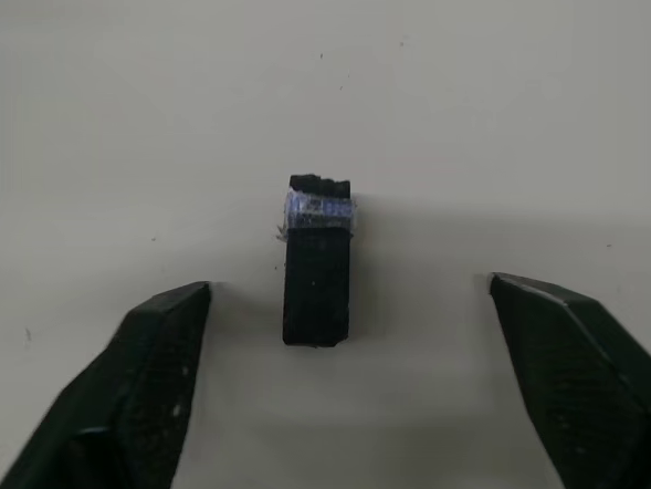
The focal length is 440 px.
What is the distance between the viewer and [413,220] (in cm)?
11.3

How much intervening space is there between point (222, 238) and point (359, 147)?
0.04m

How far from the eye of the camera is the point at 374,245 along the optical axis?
0.11 m

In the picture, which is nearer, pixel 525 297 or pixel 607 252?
pixel 525 297

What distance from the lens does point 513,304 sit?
3.68 inches

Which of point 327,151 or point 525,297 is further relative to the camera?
point 327,151

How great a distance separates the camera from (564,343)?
75 mm

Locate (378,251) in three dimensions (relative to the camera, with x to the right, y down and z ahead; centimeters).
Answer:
(1.3, 0.2, 11.1)

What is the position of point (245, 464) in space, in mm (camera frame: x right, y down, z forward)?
(-18, 50, 97)

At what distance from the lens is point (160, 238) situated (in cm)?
11.0

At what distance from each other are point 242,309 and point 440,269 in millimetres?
51

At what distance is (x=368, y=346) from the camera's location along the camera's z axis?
10.6cm

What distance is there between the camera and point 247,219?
0.11 meters

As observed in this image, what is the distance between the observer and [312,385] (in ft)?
0.34

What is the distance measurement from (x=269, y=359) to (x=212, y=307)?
1.9 cm

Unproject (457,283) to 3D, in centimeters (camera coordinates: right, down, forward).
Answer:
(3.3, 1.0, 11.0)

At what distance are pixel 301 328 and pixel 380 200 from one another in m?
0.04

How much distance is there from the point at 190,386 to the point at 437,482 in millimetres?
59

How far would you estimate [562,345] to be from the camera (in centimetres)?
7.6

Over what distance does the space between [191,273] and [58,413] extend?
5.2cm
